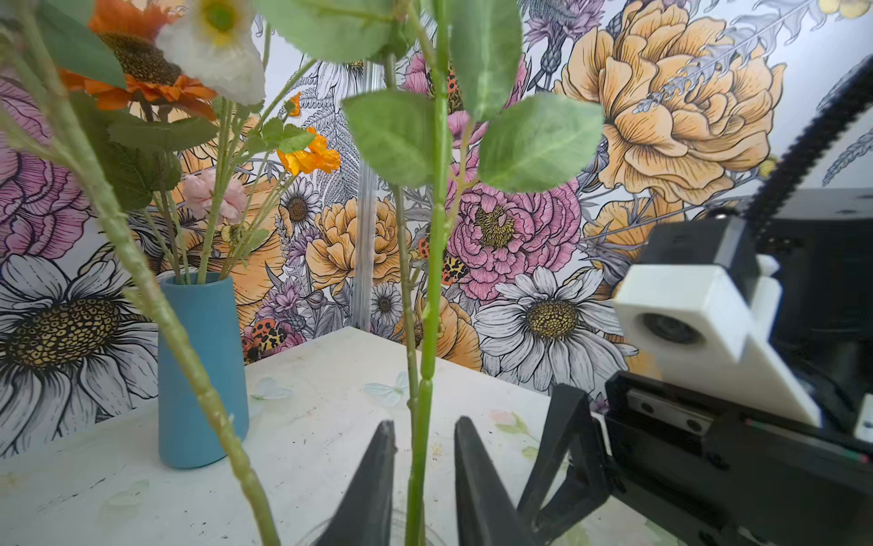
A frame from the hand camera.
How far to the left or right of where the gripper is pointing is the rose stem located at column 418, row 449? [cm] left: 0.1 cm
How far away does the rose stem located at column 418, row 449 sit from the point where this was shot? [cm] 8.8 cm
